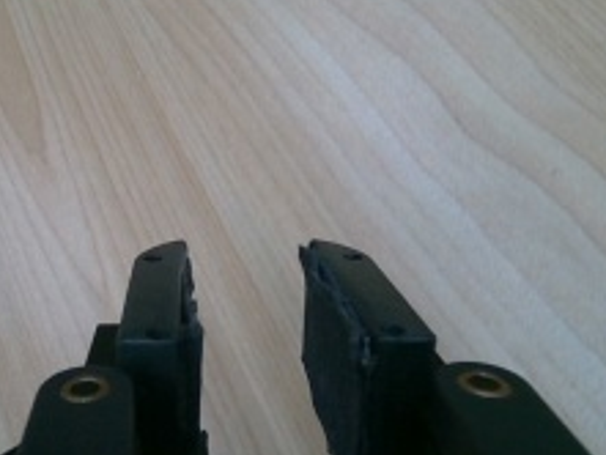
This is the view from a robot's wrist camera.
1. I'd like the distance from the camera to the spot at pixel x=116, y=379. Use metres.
0.066
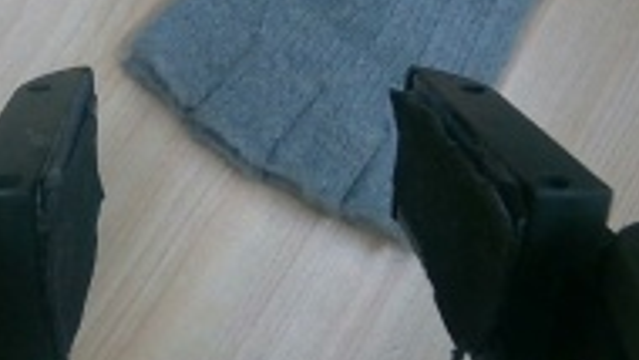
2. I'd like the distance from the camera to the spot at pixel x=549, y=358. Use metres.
0.088
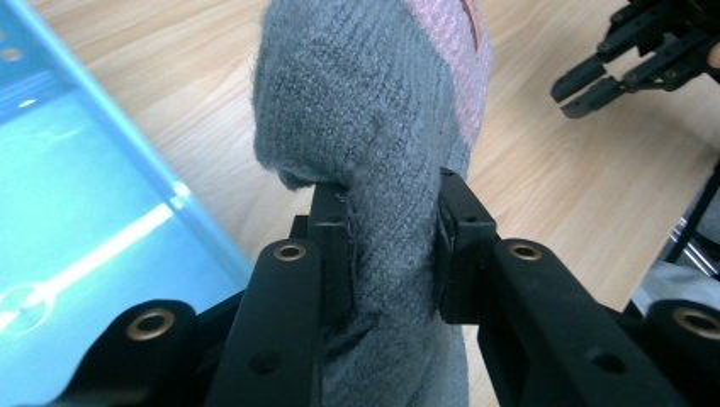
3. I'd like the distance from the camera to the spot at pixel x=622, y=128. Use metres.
0.361
